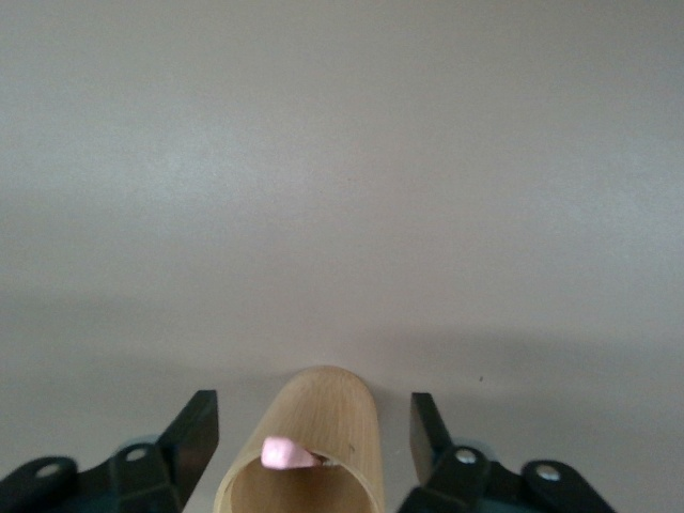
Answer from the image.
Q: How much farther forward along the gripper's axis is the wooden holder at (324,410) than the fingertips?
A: 6.7 centimeters
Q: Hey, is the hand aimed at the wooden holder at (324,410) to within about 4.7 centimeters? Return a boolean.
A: true
